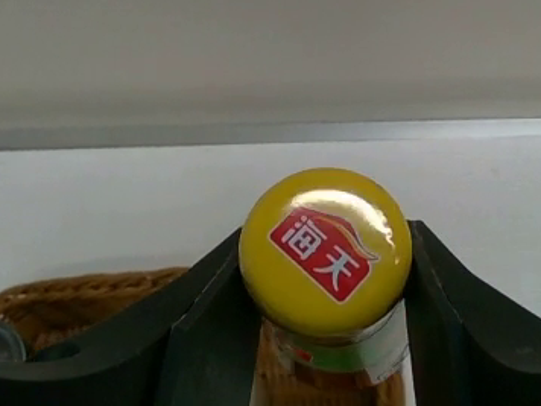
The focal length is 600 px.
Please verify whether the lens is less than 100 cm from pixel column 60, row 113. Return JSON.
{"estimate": true}
